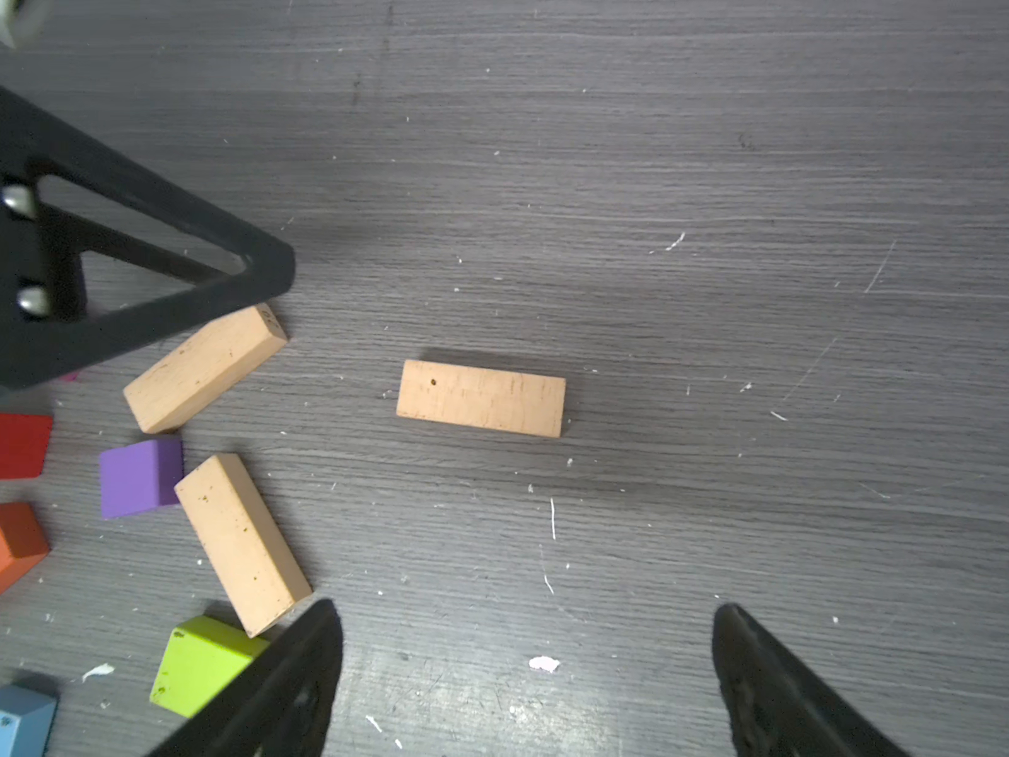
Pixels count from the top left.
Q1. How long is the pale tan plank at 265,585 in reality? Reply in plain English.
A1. Approximately 75 millimeters.

